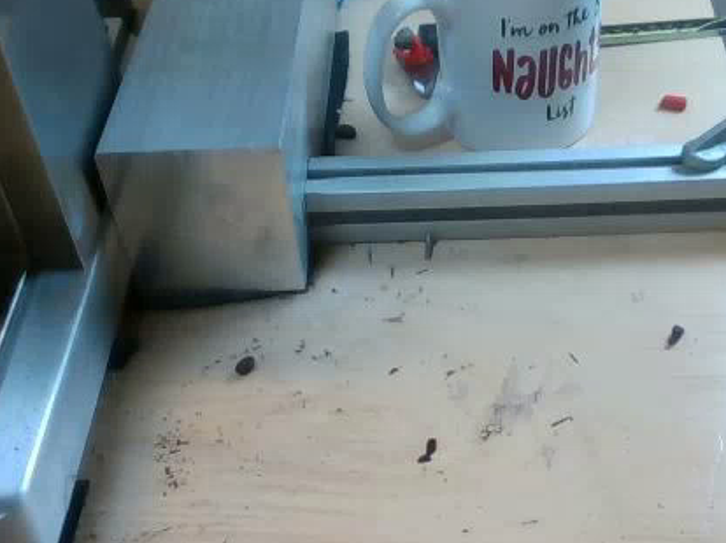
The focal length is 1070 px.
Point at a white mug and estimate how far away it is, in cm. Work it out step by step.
Position in the image: (505, 48)
Endpoints: (365, 56), (598, 56)
Apparent span = 598 - 365 = 233 px
Physical span ~ 11.8 cm
Distance from the camera = focal length * physical span / apparent span = 1070 * 11.8 / 233 = 54.2 cm
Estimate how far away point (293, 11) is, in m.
0.519
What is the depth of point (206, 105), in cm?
46.4
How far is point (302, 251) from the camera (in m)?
0.490
